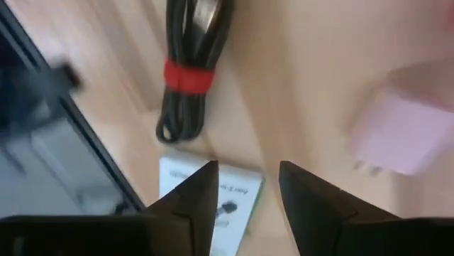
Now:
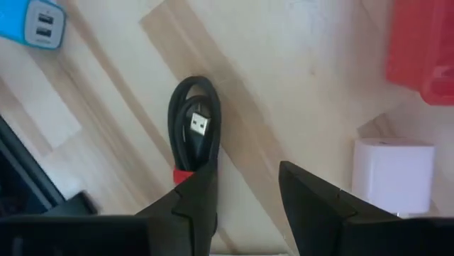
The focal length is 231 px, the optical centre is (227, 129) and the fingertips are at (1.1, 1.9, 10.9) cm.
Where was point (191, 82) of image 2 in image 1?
out of view
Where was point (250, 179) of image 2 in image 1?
[247, 93]
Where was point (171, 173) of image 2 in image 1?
[162, 64]
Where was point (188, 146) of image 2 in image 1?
[186, 38]
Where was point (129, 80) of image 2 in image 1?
out of view
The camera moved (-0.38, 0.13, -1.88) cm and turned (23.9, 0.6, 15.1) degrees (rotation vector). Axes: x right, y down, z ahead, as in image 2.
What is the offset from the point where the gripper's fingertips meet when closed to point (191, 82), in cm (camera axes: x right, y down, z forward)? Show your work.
Match in image 1: out of view, so can't triangulate
Depth ~ 16.1 cm
Right of the camera = (x - centre x) * depth / focal length = (191 - 227) * 16.1 / 231 = -2.5 cm
Down from the camera = (y - centre y) * depth / focal length = (82 - 129) * 16.1 / 231 = -3.3 cm
Offset = (right, down, depth) - fingertips = (-2.5, -3.3, 16.1) - (1.1, 1.9, 10.9) = (-3.6, -5.2, 5.2) cm
Between the fingers? no
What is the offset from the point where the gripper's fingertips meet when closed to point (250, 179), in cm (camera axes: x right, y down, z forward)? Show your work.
Match in image 1: (247, 93)
Lens distortion: small
With the camera's turn undone = (247, 93) rotated by (-23.9, -0.6, -15.1) degrees = (248, 186)
Disparity in y = 186 - 179 = 7 px, too small to triangulate
Depth ~ 18.0 cm
Right of the camera = (x - centre x) * depth / focal length = (250 - 227) * 18.0 / 231 = 1.8 cm
Down from the camera = (y - centre y) * depth / focal length = (179 - 129) * 18.0 / 231 = 3.9 cm
Offset = (right, down, depth) - fingertips = (1.8, 3.9, 18.0) - (1.1, 1.9, 10.9) = (0.7, 2.0, 7.1) cm
Between the fingers? no
